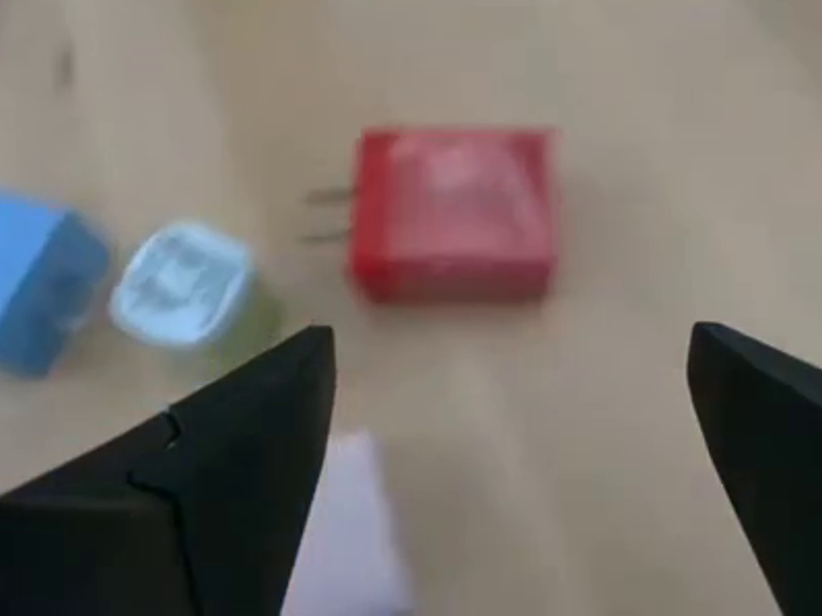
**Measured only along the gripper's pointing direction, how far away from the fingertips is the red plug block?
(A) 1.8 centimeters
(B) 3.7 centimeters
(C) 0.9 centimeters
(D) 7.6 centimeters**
(D) 7.6 centimeters

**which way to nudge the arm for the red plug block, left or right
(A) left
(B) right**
(A) left

